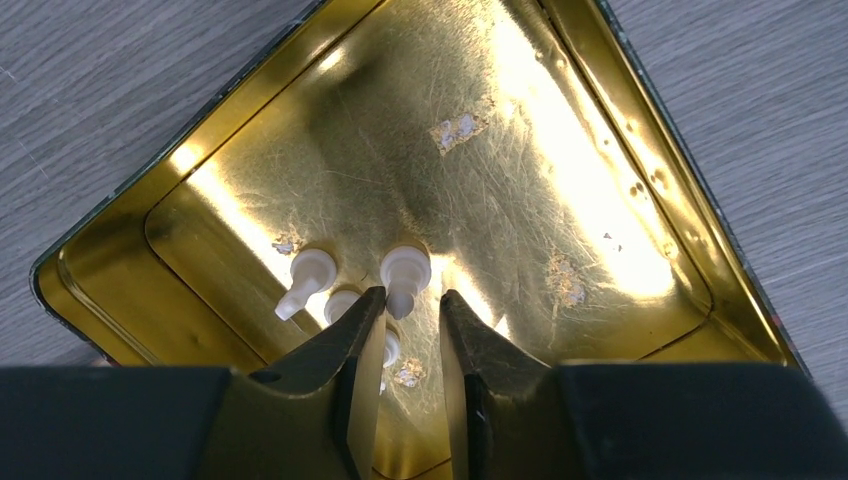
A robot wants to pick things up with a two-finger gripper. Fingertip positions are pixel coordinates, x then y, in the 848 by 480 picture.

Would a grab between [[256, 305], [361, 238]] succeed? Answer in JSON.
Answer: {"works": true}

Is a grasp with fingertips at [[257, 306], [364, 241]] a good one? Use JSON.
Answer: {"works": true}

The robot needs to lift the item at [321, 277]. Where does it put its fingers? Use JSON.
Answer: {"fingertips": [[271, 246], [353, 294]]}

